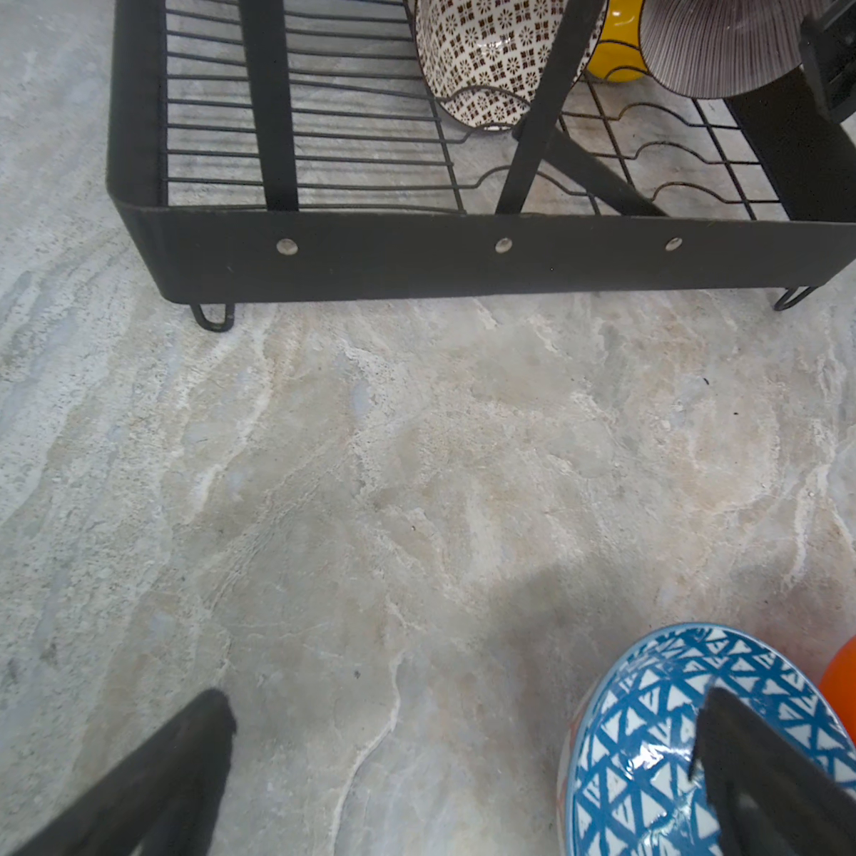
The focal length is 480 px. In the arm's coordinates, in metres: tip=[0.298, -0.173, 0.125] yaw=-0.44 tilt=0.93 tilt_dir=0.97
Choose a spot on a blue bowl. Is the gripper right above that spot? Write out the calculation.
Blue bowl: at (630, 797)
Spot straight below the gripper: (400, 701)
Offset right in the picture ~ 0.095 m
Offset up in the picture ~ -0.034 m
Picture right, in the arm's axes = (cos(yaw), sin(yaw)) = (cos(-0.44), sin(-0.44)) = (0.905, -0.426)
Picture up, in the arm's axes = (-sin(yaw), cos(yaw)) = (0.426, 0.905)
Move = offset right * picture right + offset up * picture up = 0.095 * (0.905, -0.426) + (-0.034) * (0.426, 0.905) = (0.071, -0.071) m
Goal = tip + move = (0.298, -0.173) + (0.071, -0.071) = (0.369, -0.244) m
Distance to move = sqrt(0.071**2 + (-0.071)**2) = 0.100 m
Lined up (within 0.02 m)? 0.100 >= 0.02, so no
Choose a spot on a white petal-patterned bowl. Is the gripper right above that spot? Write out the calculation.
White petal-patterned bowl: at (483, 43)
Spot straight below the gripper: (400, 701)
Offset right in the picture ~ 0.032 m
Offset up in the picture ~ 0.369 m
Picture right, in the arm's axes = (cos(yaw), sin(yaw)) = (cos(-0.44), sin(-0.44)) = (0.905, -0.426)
Picture up, in the arm's axes = (-sin(yaw), cos(yaw)) = (0.426, 0.905)
Move = offset right * picture right + offset up * picture up = 0.032 * (0.905, -0.426) + 0.369 * (0.426, 0.905) = (0.186, 0.320) m
Goal = tip + move = (0.298, -0.173) + (0.186, 0.320) = (0.484, 0.147) m
Distance to move = sqrt(0.186**2 + 0.320**2) = 0.370 m
Lined up (within 0.02 m)? 0.370 >= 0.02, so no
